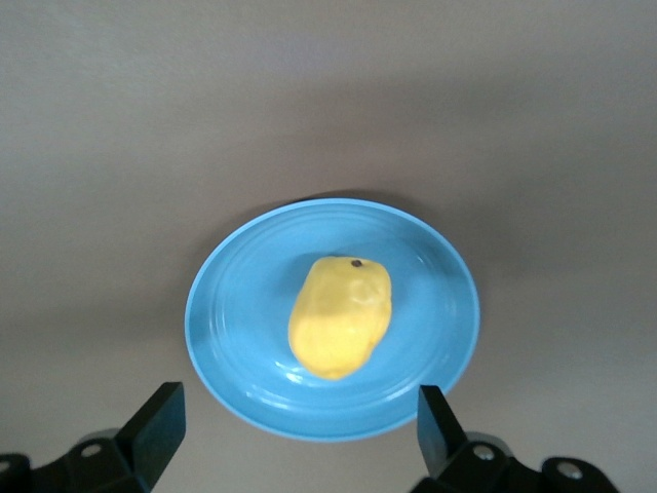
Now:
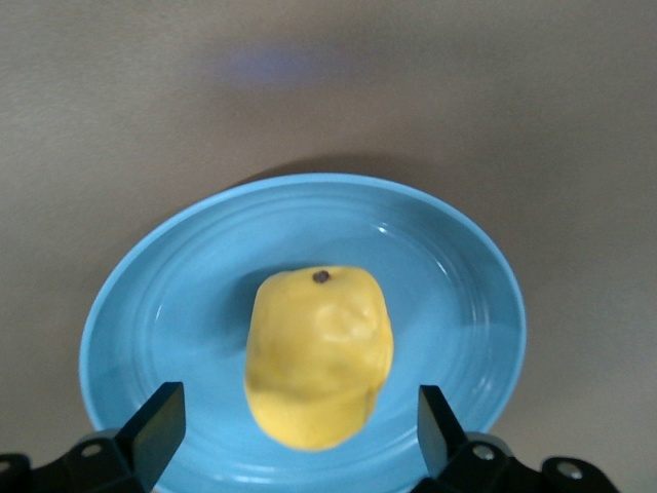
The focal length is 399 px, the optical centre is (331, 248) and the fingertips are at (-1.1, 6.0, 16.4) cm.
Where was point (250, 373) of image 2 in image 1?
[298, 315]
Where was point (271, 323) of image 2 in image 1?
[321, 285]
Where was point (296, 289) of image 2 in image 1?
[340, 267]
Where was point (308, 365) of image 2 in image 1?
[338, 314]
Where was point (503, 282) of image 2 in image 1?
[467, 292]
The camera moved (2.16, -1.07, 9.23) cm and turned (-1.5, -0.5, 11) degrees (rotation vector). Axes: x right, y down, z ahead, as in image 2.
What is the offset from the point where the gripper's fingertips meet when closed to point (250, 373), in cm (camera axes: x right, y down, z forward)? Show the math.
Match in image 1: (298, 315)
Lens distortion: small
With the camera's turn undone = (298, 315) rotated by (1.5, 0.5, -11) degrees = (314, 309)
Disparity in x = 314 - 250 = 64 px
Pixels from centre = 314 - 331 = -17 px
Depth = (focal length · move right - pixels from centre · move ahead) / disparity = (399 · 2.16 - (-17) · 9.23) / 64 = (861.84 - (-156.91)) / 64 = 1018.75 / 64 = 15.9 cm
Right of the camera = (x - centre x) · depth / focal length = (250 - 331) · 15.9 / 399 = -3.2 cm
Down from the camera = (y - centre y) · depth / focal length = (373 - 248) · 15.9 / 399 = 5.0 cm
From the fingertips = (right, down, depth) - fingertips = (-3.2, 5.0, 15.9) - (-1.1, 6.0, 16.4) = (-2.1, -1.0, -0.5) cm
Between the fingers? maybe
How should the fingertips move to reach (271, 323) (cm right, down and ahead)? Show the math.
Match in image 1: (321, 285)
Lens distortion: small
With the camera's turn undone = (321, 285) rotated by (1.5, 0.5, -11) degrees = (331, 275)
Disparity in x = 331 - 271 = 60 px
Pixels from centre = 331 - 331 = 0 px
Depth = (focal length · move right - pixels from centre · move ahead) / disparity = (399 · 2.16 - 0 · 9.23) / 60 = (861.84 - 0) / 60 = 861.84 / 60 = 14.4 cm
Right of the camera = (x - centre x) · depth / focal length = (271 - 331) · 14.4 / 399 = -2.2 cm
Down from the camera = (y - centre y) · depth / focal length = (323 - 248) · 14.4 / 399 = 2.7 cm
From the fingertips = (right, down, depth) - fingertips = (-2.2, 2.7, 14.4) - (-1.1, 6.0, 16.4) = (-1.1, -3.3, -2.0) cm
Between the fingers? no
